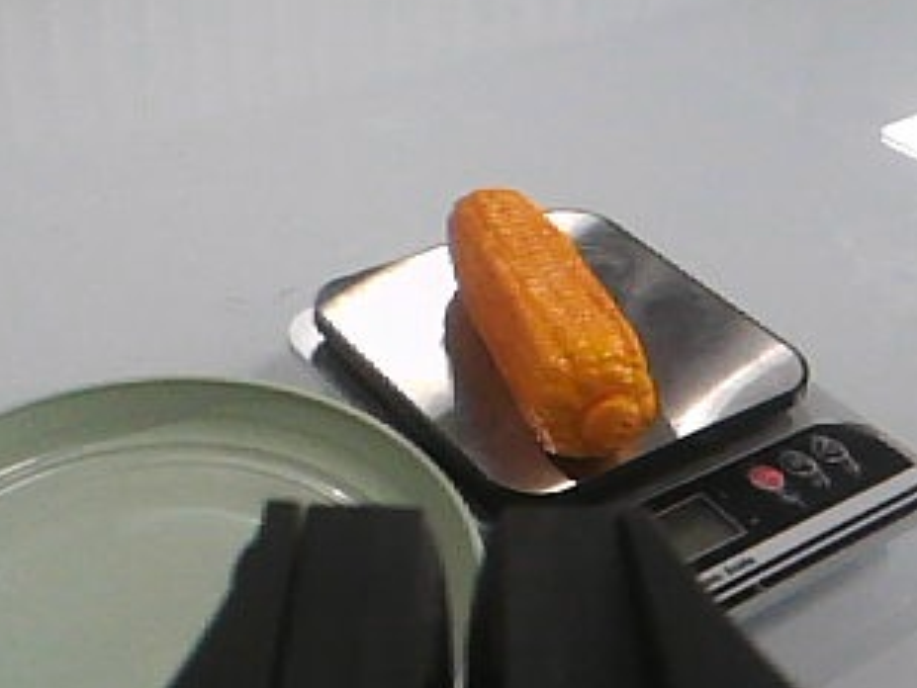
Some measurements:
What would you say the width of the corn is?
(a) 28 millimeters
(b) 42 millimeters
b
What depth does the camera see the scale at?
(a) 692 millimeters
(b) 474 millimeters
b
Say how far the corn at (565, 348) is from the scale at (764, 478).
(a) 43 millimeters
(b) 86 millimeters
b
